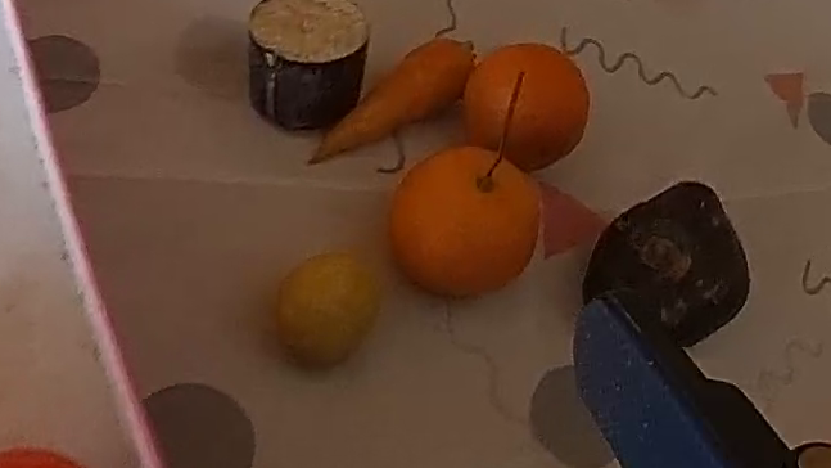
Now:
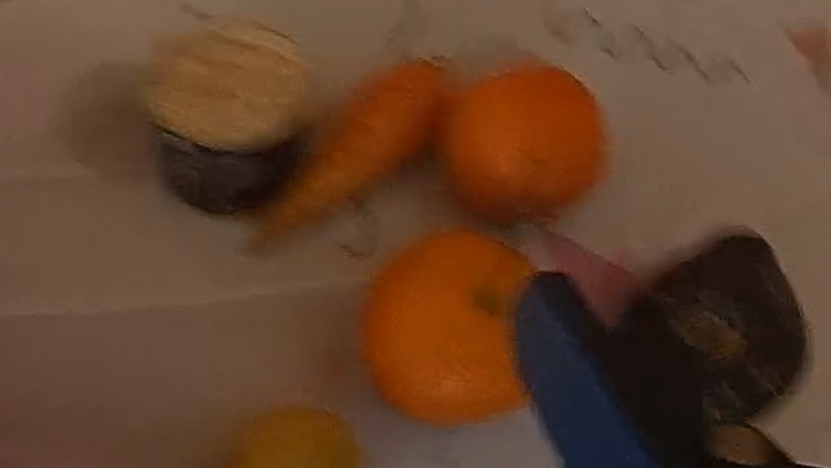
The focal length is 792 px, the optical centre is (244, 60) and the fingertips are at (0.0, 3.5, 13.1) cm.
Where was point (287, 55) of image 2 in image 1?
[352, 13]
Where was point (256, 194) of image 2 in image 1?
[318, 115]
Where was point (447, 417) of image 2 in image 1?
[449, 288]
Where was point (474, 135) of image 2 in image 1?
[487, 85]
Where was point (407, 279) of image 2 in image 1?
[426, 175]
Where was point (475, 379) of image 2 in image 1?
[472, 254]
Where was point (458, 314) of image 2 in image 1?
[462, 196]
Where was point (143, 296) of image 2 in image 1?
[225, 175]
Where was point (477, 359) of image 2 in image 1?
[474, 236]
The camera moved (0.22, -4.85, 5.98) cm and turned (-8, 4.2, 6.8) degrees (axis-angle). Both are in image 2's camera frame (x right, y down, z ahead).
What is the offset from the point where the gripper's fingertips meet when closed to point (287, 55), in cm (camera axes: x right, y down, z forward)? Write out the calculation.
Same point in image 1: (352, 13)
Lens distortion: small
With the camera's turn undone = (352, 13) rotated by (8, -4.2, -6.8) degrees = (282, -108)
Disparity in y = -108 - 55 = -163 px
Pixels from centre = -108 - 60 = -168 px
Depth = (focal length * move down - pixels from centre * move ahead) / disparity = (792 * (-4.85) - (-168) * 5.98) / (-163) = (-3841.2 - (-1004.64)) / (-163) = -2836.56 / (-163) = 17.4 cm
Right of the camera = (x - centre x) * depth / focal length = (287 - 244) * 17.4 / 792 = 0.9 cm
Down from the camera = (y - centre y) * depth / focal length = (55 - 60) * 17.4 / 792 = -0.1 cm
From the fingertips = (right, down, depth) - fingertips = (0.9, -0.1, 17.4) - (0.0, 3.5, 13.1) = (0.9, -3.6, 4.3) cm
Would the fingertips close on that exact spot? no
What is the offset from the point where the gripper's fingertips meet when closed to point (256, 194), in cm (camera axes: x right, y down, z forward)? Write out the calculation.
Same point in image 1: (318, 115)
Lens distortion: small
With the camera's turn undone = (318, 115) rotated by (8, -4.2, -6.8) degrees = (259, -1)
Disparity in y = -1 - 194 = -195 px
Pixels from centre = -1 - 60 = -61 px
Depth = (focal length * move down - pixels from centre * move ahead) / disparity = (792 * (-4.85) - (-61) * 5.98) / (-195) = (-3841.2 - (-364.78)) / (-195) = -3476.42 / (-195) = 17.8 cm
Right of the camera = (x - centre x) * depth / focal length = (256 - 244) * 17.8 / 792 = 0.3 cm
Down from the camera = (y - centre y) * depth / focal length = (194 - 60) * 17.8 / 792 = 3.0 cm
From the fingertips = (right, down, depth) - fingertips = (0.3, 3.0, 17.8) - (0.0, 3.5, 13.1) = (0.3, -0.5, 4.7) cm
Would the fingertips close on that exact spot? no
